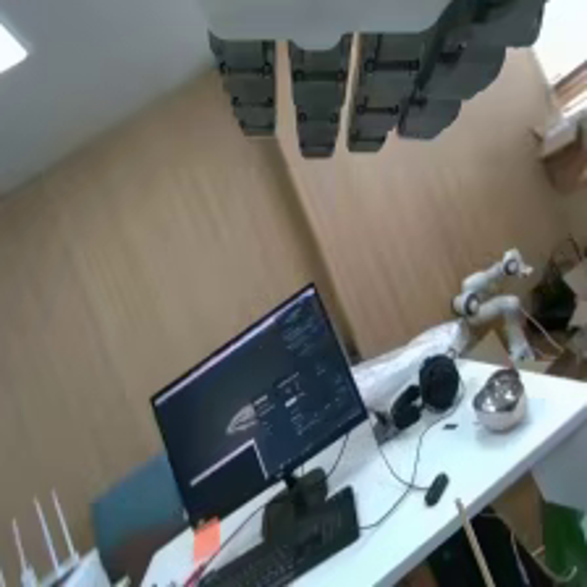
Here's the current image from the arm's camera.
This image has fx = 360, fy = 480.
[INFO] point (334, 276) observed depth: 263 cm
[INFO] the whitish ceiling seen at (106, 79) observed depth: 238 cm
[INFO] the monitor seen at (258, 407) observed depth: 101 cm
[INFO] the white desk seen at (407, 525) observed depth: 70 cm
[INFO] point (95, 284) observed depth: 266 cm
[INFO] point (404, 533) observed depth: 69 cm
